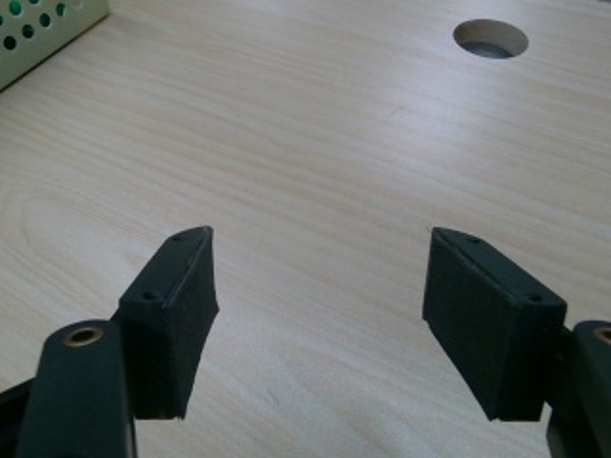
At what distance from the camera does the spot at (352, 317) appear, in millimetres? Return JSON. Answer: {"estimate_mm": 176}
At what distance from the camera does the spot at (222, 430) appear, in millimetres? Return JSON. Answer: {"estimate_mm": 150}
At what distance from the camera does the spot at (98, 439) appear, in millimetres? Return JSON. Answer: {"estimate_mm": 46}
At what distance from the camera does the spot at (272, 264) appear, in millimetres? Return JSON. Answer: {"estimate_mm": 190}
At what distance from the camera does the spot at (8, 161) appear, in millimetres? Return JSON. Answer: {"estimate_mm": 227}
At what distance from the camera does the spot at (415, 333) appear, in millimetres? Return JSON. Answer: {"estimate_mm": 172}
